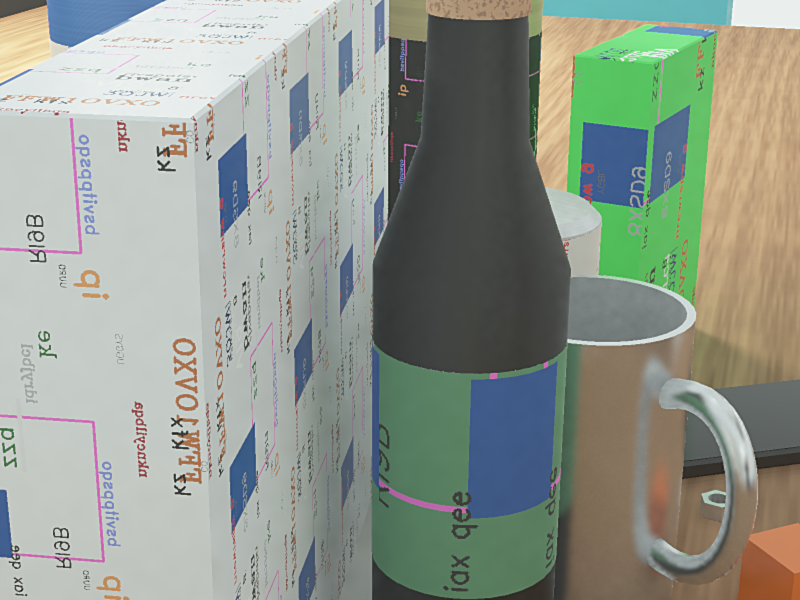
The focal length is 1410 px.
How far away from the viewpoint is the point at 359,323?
0.518 metres

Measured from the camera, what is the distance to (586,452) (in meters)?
0.466

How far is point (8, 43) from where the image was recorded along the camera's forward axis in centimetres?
156.2

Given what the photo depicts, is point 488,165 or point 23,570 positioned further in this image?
point 488,165

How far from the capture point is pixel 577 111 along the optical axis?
0.652 meters

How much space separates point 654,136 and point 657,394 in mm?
215

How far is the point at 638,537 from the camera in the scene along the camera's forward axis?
0.481 metres

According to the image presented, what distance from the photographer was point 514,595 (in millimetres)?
438

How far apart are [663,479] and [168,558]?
21.3 centimetres

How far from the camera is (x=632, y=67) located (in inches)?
24.94

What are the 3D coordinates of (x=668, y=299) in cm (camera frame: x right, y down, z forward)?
(9.5, 0.0, 49.9)

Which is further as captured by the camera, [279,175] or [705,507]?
[705,507]

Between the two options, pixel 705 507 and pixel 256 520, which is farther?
pixel 705 507

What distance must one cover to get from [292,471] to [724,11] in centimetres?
201.2

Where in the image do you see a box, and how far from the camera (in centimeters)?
[645, 149], 64.2 centimeters

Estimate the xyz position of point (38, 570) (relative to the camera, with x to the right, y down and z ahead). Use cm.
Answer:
(-8.3, 6.2, 32.6)

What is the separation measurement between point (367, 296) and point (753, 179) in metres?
0.593

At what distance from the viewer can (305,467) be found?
42.7cm
